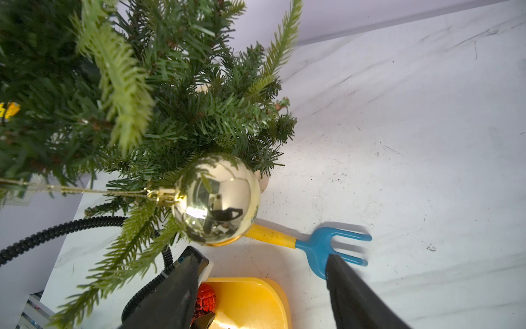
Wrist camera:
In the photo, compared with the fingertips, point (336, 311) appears lower.
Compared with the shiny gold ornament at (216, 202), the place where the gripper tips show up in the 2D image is lower.
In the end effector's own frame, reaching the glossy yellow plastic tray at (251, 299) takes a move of 17 millimeters left, 261 millimeters down and 126 millimeters forward.
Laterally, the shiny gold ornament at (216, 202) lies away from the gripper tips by 27 millimeters left.
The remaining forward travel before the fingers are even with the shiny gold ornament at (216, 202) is 27 millimeters.
